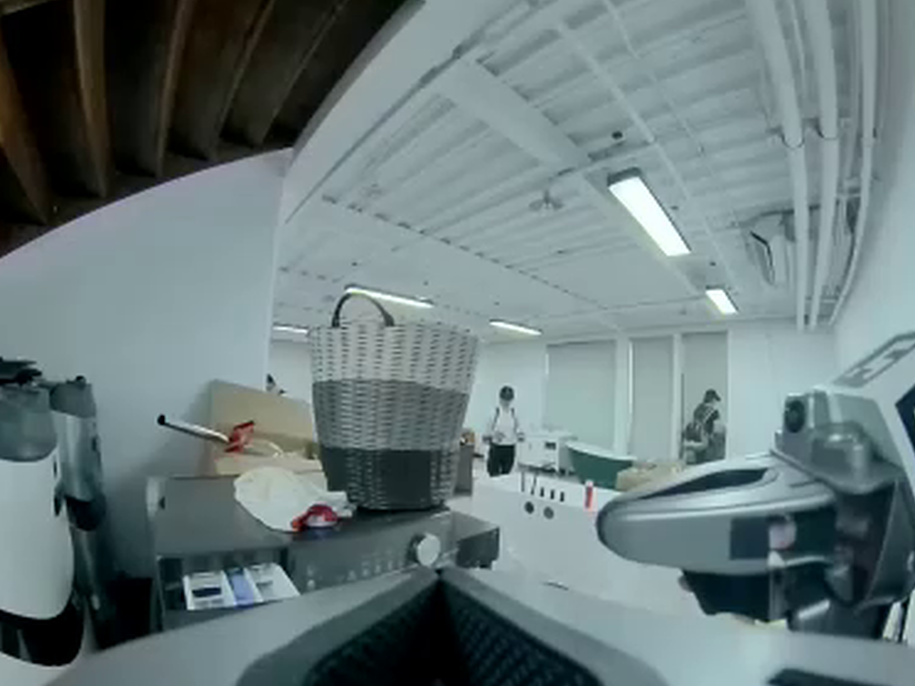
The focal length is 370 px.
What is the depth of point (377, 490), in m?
0.777
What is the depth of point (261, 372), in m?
1.992
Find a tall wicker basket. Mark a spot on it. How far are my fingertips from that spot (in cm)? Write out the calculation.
Where the fingertips would meet: at (455, 549), depth ≈ 11.0 cm
Tall wicker basket: at (389, 384), depth ≈ 76.6 cm
Forward = object depth − fingertip depth = 76.6 − 11.0 = 65.6 cm
Right of the fingertips ≈ -9.2 cm
Down from the fingertips ≈ -4.3 cm
Straight-line distance = √(forward² + right² + down²) = √(65.6² + (-9.2)² + (-4.3)²) = 66.4 cm
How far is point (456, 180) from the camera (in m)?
2.483
